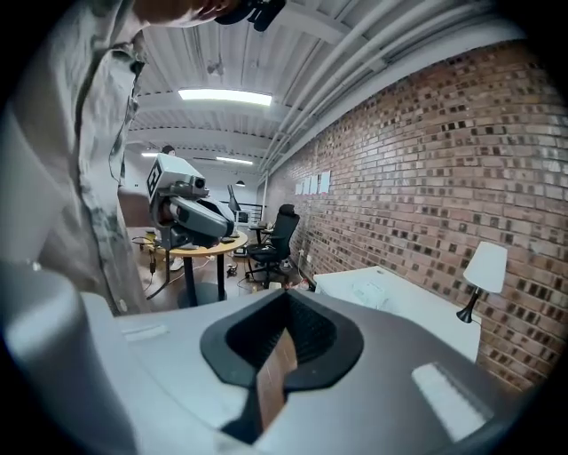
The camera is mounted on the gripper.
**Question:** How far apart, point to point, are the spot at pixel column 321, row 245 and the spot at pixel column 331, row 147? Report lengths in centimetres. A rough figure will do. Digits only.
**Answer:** 128

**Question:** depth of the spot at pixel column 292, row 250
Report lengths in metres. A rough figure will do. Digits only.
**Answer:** 2.59

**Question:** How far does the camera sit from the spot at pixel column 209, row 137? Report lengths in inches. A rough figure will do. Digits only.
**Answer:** 117

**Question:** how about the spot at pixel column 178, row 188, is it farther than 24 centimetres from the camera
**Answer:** No

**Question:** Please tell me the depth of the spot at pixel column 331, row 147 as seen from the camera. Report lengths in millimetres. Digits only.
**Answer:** 1567

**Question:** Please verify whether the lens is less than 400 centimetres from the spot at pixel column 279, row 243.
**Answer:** Yes

